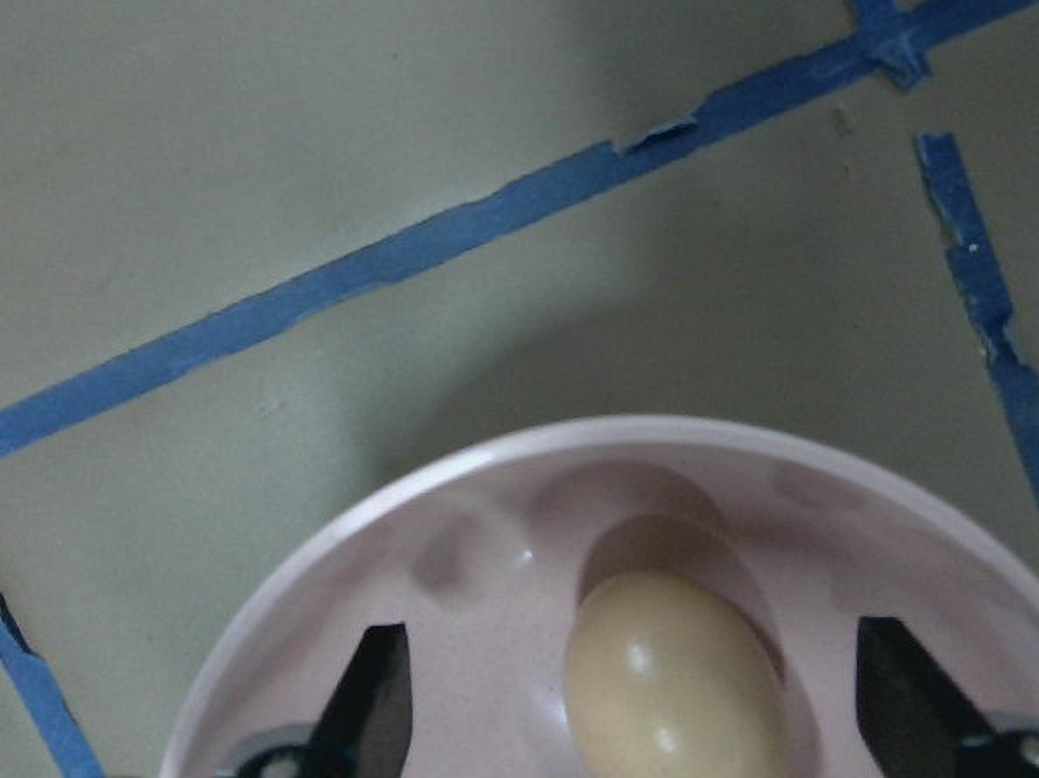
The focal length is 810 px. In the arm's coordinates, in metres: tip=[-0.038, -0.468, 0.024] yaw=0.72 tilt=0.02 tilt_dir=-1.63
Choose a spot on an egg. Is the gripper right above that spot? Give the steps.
Egg: at (670, 677)
Where the gripper would land: (627, 651)
Offset right in the image ≈ 0.008 m
Offset up in the image ≈ -0.003 m
Image right, in the arm's axes = (cos(yaw), sin(yaw)) = (cos(0.72), sin(0.72)) = (0.752, 0.659)
Image up, in the arm's axes = (-sin(yaw), cos(yaw)) = (-0.659, 0.752)
Move = offset right * image right + offset up * image up = 0.008 * (0.752, 0.659) + (-0.003) * (-0.659, 0.752) = (0.008, 0.003) m
New position = tip + move = (-0.038, -0.468) + (0.008, 0.003) = (-0.030, -0.465) m
Distance to move = sqrt(0.008^2 + 0.003^2) = 0.009 m
Lined up (within 0.02 m)? 0.009 < 0.02, so yes
